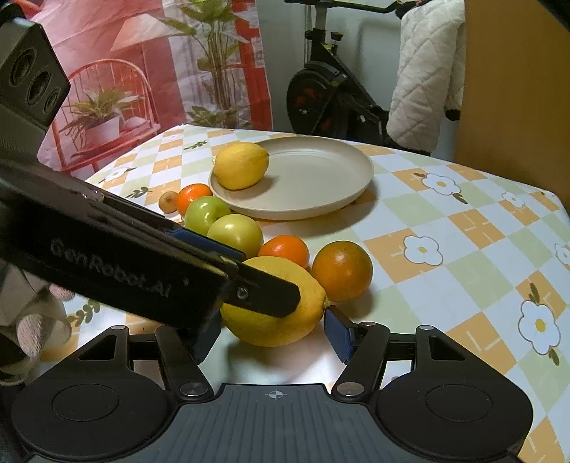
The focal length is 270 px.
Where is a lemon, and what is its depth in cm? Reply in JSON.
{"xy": [240, 164], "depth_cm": 28.6}
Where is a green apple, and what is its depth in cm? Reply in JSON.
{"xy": [236, 230], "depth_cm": 20.3}
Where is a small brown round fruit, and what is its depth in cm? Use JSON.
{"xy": [167, 201], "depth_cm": 29.5}
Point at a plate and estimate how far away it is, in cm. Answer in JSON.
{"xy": [313, 176], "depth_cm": 31.8}
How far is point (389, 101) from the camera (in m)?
1.10
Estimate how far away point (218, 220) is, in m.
0.21
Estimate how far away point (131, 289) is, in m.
0.06
